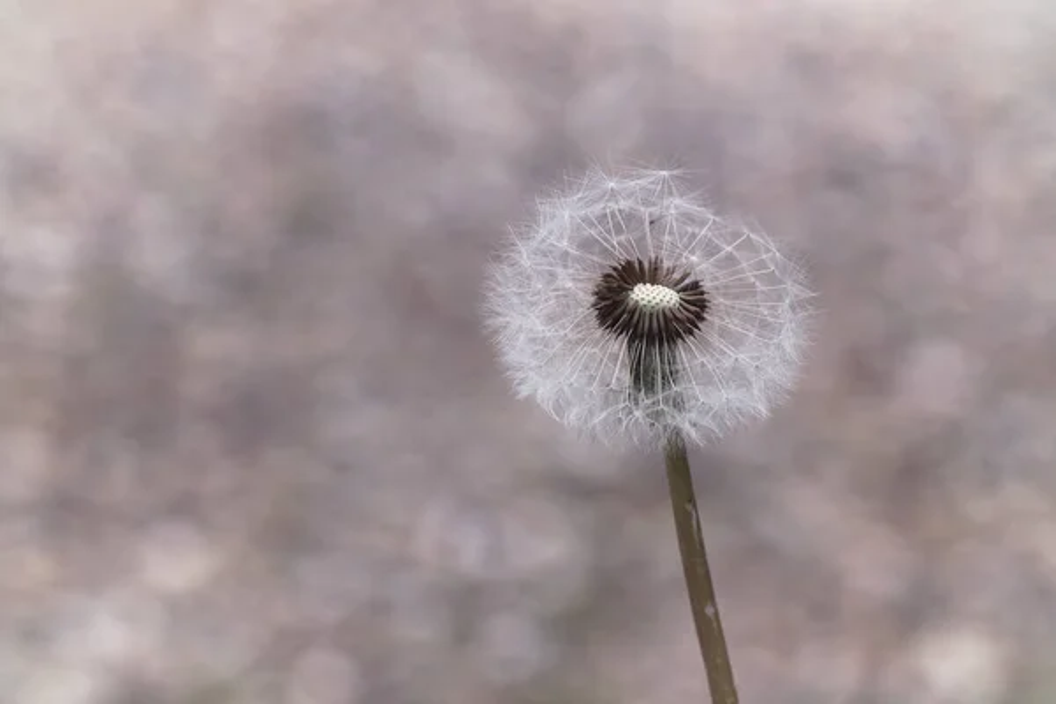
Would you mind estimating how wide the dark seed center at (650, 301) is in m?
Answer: 0.015 meters
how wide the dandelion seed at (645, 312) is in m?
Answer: 0.042 meters
